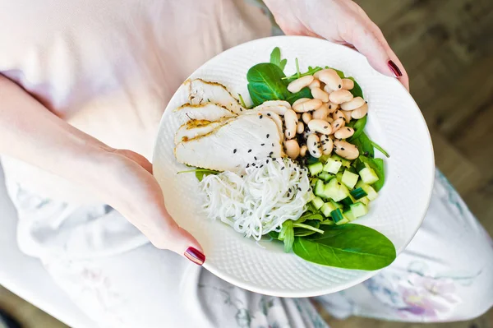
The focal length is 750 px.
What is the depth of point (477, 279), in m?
0.83
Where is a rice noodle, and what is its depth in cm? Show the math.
Position in the image: (258, 196)
Endpoints: (204, 205), (310, 187)
Size in the image = sqrt((310 - 204)**2 + (205 - 187)**2) = 108 px
Actual size ~ 10.2 cm
Distance from the camera = focal length * actual size / size in the image = 750 * 10.2 / 108 = 70.8 cm
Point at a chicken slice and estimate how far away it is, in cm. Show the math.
Position in the image: (232, 145)
Endpoints: (176, 157), (278, 134)
Size in the image = sqrt((278 - 176)**2 + (157 - 134)**2) = 105 px
Actual size ~ 10.1 cm
Distance from the camera = focal length * actual size / size in the image = 750 * 10.1 / 105 = 72.1 cm
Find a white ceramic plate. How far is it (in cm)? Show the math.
Position in the image: (380, 127)
Endpoints: (186, 228), (420, 113)
Size in the image = sqrt((420 - 186)**2 + (228 - 113)**2) = 261 px
Actual size ~ 24.2 cm
Distance from the camera = focal length * actual size / size in the image = 750 * 24.2 / 261 = 69.5 cm
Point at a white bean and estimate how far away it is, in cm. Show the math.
Position in the image: (307, 105)
Endpoints: (292, 108), (321, 102)
Size in the image = sqrt((321 - 292)**2 + (108 - 102)**2) = 30 px
Actual size ~ 2.9 cm
Distance from the camera = focal length * actual size / size in the image = 750 * 2.9 / 30 = 72.5 cm
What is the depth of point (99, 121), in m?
0.78
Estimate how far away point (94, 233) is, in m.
0.81
